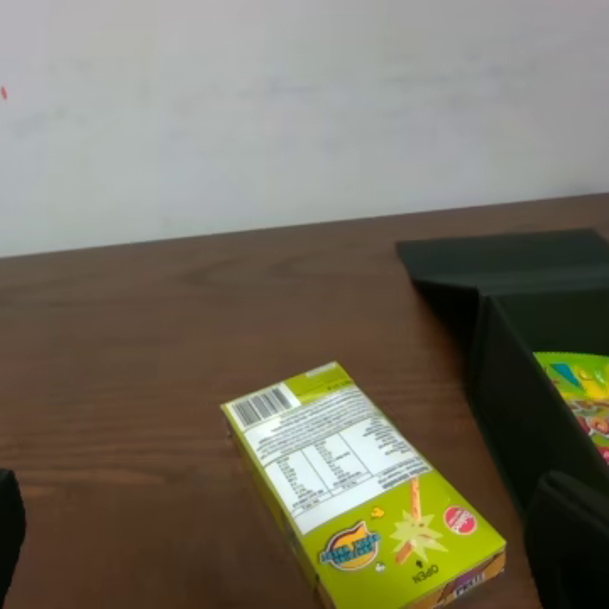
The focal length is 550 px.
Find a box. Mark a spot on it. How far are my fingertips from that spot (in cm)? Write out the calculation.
Where the fingertips would meet: at (266, 500), depth ≈ 9.5 cm
Box: at (395, 543), depth ≈ 24.1 cm
Ahead = object depth − fingertip depth = 24.1 − 9.5 = 14.6 cm
Right of the fingertips ≈ 5.5 cm
Down from the fingertips ≈ 7.1 cm
Straight-line distance = √(ahead² + right² + down²) = √(14.6² + 5.5² + 7.1²) = 17.1 cm
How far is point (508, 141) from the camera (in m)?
0.59
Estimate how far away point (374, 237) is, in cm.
57.2
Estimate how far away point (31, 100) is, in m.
0.53
